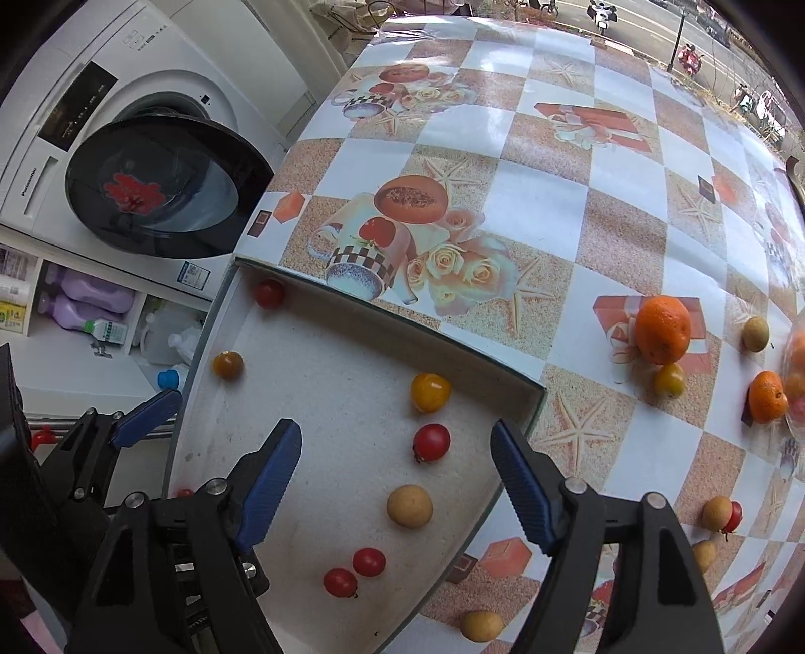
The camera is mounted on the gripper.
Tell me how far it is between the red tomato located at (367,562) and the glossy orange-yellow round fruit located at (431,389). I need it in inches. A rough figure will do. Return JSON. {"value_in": 4}
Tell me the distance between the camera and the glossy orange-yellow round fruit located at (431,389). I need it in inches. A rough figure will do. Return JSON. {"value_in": 6}
